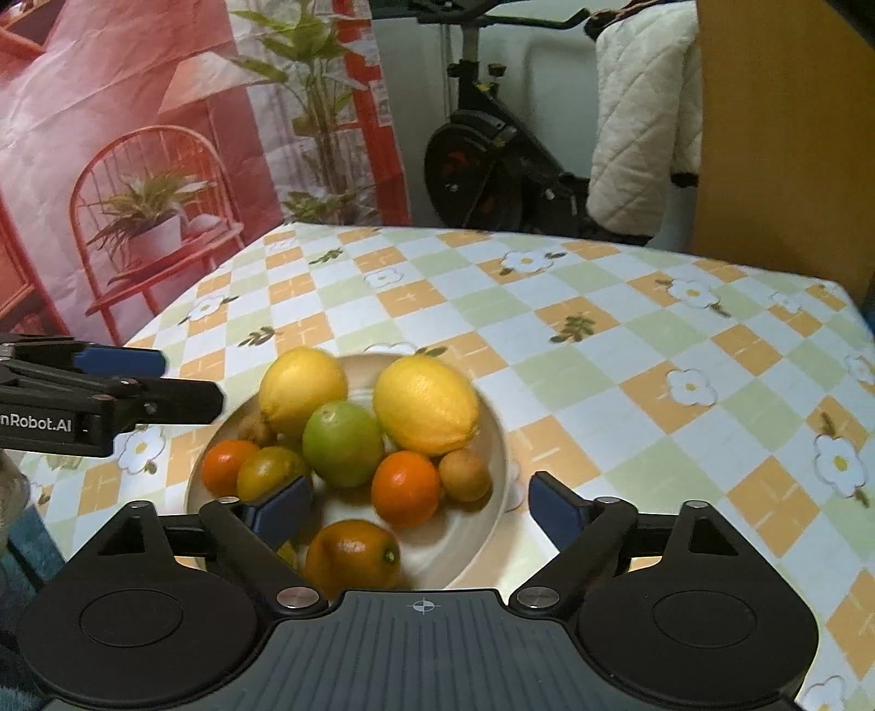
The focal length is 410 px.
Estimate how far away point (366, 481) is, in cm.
22.4
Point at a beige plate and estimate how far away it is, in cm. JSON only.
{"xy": [495, 438], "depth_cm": 21.9}
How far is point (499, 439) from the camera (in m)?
0.217
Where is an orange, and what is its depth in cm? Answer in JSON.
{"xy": [353, 558], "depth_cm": 16.4}
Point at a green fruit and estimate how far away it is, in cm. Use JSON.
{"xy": [343, 452], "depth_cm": 21.2}
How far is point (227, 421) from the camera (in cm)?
26.3
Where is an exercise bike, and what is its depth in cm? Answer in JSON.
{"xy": [482, 164], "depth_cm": 113.7}
